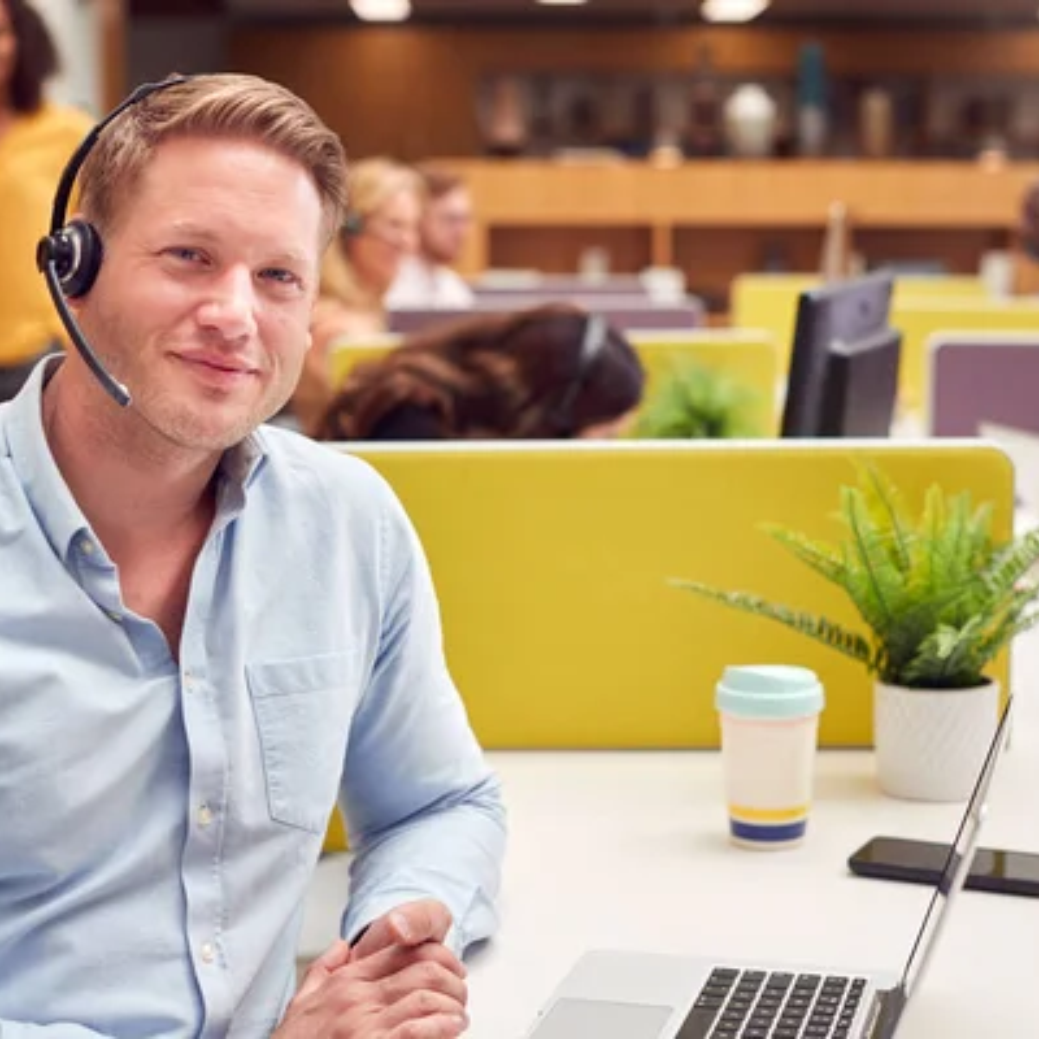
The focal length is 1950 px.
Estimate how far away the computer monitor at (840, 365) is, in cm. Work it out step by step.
Opposite edges: (851, 278), (836, 437)
Real span ≈ 19.0 cm
Span in the image = √((851 - 836)² + (437 - 278)²) = 160 px
Depth = focal length × real span / span in the image = 1950 × 19.0 / 160 = 231.6 cm
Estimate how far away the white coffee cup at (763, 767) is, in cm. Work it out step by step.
Opposite edges: (768, 664), (768, 848)
Real span ≈ 14.9 cm
Span in the image = 848 - 664 = 184 px
Depth = focal length × real span / span in the image = 1950 × 14.9 / 184 = 157.9 cm
